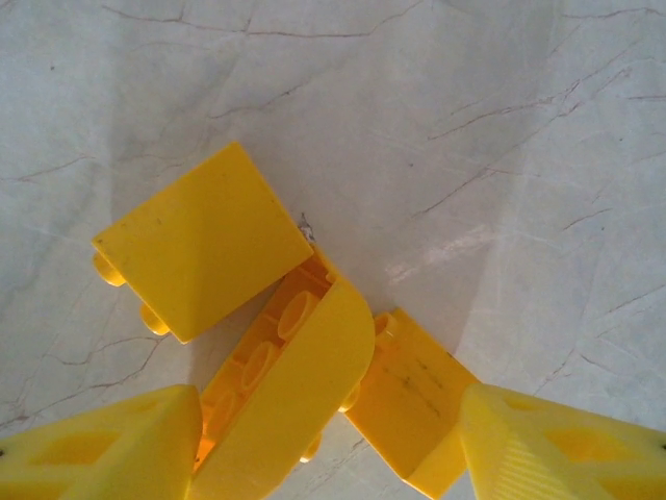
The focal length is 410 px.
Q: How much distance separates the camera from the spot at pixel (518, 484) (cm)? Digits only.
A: 6.6
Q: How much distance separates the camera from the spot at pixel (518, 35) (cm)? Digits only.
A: 11.1
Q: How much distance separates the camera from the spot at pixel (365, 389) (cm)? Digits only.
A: 11.0
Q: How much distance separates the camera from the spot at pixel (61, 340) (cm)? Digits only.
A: 10.5
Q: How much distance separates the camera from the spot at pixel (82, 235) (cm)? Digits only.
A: 10.0
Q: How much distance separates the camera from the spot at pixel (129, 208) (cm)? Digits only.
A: 10.0
